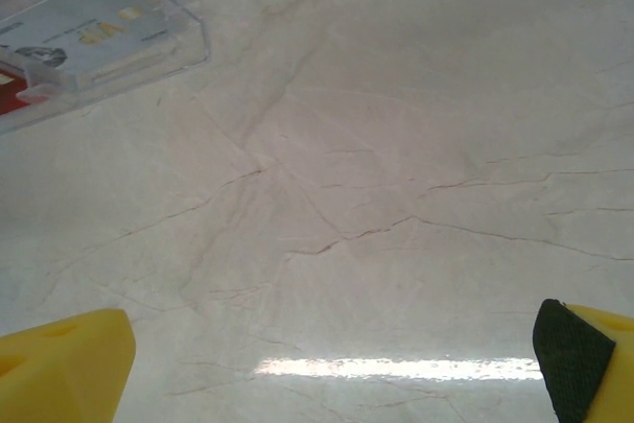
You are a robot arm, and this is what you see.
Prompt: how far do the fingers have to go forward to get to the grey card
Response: Along the tool axis, the grey card sits beyond the tool tip by 15.3 centimeters.

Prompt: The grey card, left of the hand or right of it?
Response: With respect to the fingers, the grey card is located on the left.

